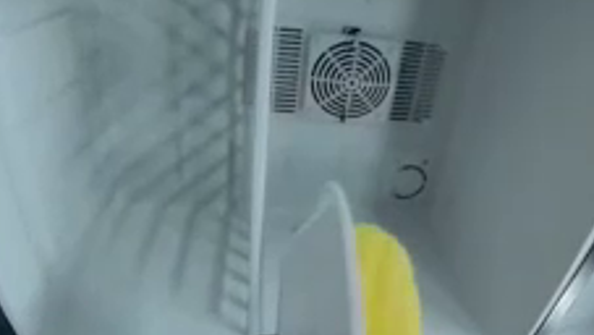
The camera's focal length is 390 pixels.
The estimated width of the fan grille at (x=349, y=82) is 3.1 inches.
In camera coordinates, the fan grille at (x=349, y=82) has a depth of 15.0 inches.
